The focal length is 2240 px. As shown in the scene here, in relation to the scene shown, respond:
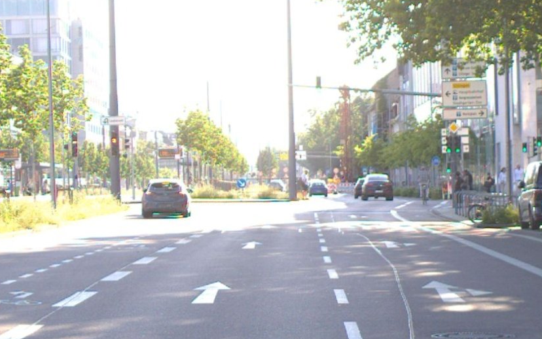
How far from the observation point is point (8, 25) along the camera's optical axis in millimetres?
66727

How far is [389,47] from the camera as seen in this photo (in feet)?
258

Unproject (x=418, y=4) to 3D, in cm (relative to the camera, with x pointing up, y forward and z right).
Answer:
(489, 6707, 441)

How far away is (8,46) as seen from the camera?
2613 inches

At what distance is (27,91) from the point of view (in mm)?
66719

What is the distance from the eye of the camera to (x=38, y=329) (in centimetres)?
2218

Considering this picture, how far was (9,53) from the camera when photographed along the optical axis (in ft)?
218

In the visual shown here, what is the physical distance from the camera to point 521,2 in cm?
5733

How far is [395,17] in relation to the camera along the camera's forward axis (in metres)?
77.1

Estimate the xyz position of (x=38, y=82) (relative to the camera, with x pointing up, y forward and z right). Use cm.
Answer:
(256, 6624, -689)

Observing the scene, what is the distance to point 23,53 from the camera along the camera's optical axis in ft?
219
